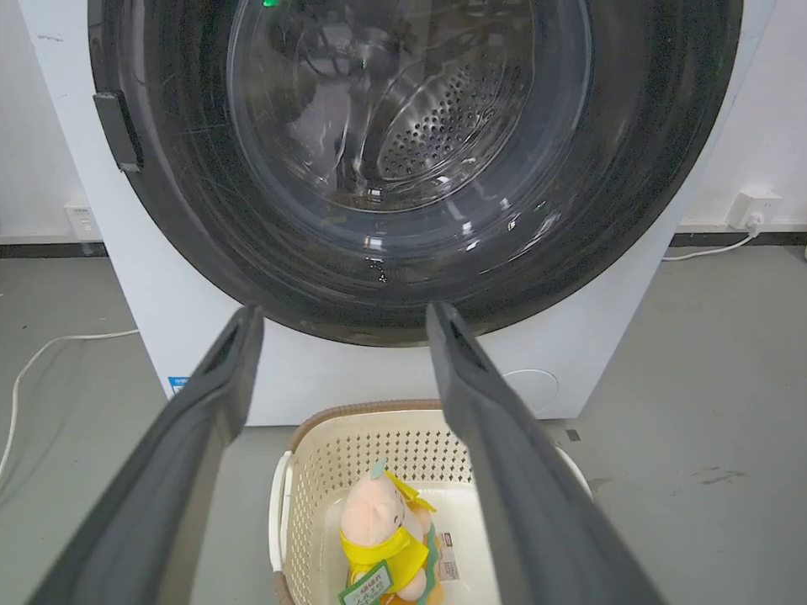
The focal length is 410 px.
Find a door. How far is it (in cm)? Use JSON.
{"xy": [343, 313], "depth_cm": 43.1}
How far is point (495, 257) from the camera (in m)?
0.400
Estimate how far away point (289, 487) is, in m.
0.427
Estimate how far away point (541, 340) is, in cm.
51.5
